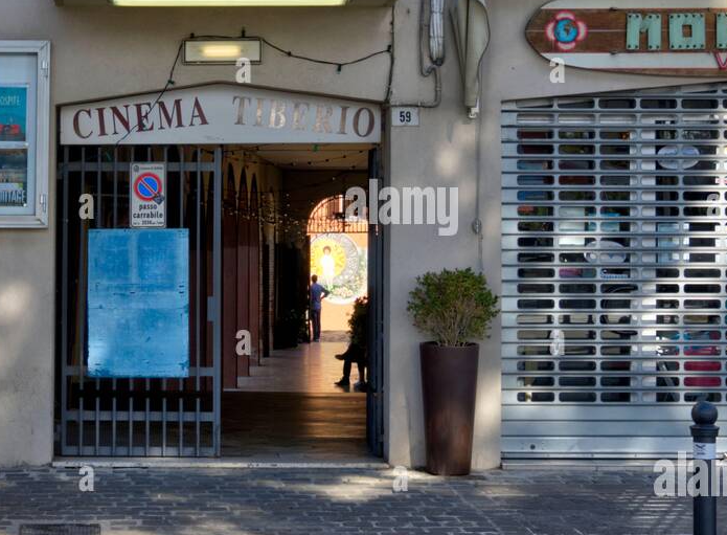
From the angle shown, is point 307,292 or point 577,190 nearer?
point 577,190

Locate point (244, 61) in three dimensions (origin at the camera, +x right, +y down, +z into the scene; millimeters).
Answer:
(-1039, -1798, 11747)

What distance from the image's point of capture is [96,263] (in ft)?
39.5

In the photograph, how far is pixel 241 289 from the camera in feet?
66.1

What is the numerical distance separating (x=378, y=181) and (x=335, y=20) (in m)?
1.51

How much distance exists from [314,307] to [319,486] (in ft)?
64.9

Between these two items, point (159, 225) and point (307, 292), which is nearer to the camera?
point (159, 225)

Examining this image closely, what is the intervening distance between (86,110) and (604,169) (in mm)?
4616

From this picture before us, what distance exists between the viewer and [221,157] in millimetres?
12065

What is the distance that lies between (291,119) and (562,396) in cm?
342

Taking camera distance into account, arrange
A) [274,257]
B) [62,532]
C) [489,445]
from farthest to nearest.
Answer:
[274,257], [489,445], [62,532]

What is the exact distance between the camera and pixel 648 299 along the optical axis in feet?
39.1

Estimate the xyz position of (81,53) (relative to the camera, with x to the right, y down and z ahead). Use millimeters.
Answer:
(-2464, -1863, 11794)

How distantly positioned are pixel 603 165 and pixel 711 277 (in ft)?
4.56

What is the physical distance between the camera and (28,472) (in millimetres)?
11483

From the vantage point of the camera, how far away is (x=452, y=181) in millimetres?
11727

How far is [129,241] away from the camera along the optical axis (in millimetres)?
12024

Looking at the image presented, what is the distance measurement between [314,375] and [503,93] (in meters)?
9.88

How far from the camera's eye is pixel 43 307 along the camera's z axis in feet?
38.5

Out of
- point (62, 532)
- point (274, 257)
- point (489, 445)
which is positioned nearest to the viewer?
point (62, 532)

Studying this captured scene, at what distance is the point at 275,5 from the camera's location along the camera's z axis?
11.5m

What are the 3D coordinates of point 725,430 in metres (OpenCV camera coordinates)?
(3.20, 1.44, 11.82)

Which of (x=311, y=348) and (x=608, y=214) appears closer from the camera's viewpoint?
(x=608, y=214)
